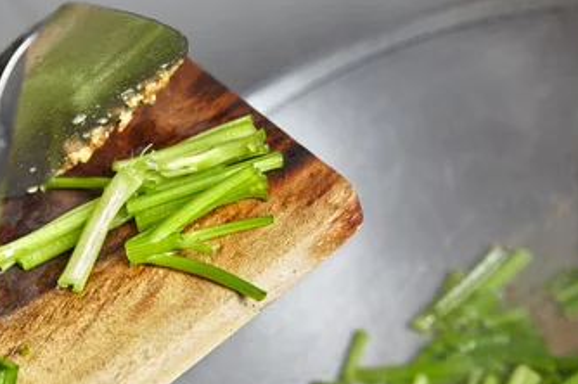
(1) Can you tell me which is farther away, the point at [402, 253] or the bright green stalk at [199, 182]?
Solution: point at [402, 253]
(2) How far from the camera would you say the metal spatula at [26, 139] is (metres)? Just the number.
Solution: 0.582
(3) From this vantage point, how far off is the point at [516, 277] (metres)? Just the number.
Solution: 0.690
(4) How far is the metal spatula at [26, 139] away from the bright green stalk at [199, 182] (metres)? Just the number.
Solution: 0.065
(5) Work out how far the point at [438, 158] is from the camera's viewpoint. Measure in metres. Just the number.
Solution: 0.696
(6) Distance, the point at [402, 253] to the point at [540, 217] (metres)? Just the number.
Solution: 0.060
